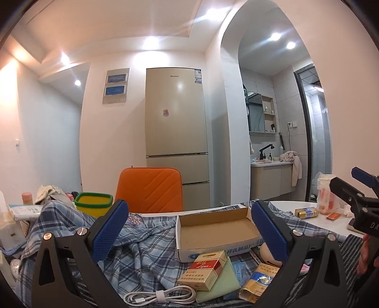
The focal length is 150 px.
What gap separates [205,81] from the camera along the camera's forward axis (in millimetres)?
1765

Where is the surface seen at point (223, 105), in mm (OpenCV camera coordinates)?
(367, -549, 1430)

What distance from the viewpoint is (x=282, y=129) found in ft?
6.470

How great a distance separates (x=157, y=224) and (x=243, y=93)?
4.946ft

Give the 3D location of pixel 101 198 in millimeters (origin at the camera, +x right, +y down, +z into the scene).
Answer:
(-320, 149, 456)

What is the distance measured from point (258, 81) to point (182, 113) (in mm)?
1665

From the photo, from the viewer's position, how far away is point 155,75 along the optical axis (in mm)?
1135

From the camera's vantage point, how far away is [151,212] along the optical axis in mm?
623

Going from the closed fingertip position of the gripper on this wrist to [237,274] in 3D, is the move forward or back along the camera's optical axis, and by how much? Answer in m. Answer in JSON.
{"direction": "forward", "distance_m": 0.041}

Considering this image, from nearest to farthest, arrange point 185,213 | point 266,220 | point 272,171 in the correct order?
point 266,220, point 185,213, point 272,171

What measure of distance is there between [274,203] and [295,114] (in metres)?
1.847

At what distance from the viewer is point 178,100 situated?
1.184 meters

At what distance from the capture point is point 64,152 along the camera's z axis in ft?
7.614

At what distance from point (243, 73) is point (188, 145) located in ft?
5.419

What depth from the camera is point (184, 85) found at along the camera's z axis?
1193 mm

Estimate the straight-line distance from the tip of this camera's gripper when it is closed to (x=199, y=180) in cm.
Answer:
110.9

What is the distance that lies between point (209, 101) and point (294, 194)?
1.838 meters

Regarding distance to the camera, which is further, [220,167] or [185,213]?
[220,167]

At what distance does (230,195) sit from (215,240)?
1.113 m

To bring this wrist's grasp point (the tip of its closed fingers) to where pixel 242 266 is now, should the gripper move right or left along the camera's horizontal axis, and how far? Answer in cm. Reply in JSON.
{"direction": "right", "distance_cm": 9.6}

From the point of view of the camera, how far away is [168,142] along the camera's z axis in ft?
3.833

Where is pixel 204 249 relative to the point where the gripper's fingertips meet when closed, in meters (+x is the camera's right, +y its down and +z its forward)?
(0.032, 0.148, 0.121)

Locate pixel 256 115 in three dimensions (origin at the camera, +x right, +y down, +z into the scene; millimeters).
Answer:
(984, -615, 1893)

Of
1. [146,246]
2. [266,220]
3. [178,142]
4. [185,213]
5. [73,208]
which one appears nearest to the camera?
[266,220]

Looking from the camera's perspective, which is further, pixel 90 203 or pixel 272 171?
pixel 272 171

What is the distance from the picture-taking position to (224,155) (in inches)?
58.63

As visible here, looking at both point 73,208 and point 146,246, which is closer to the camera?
point 73,208
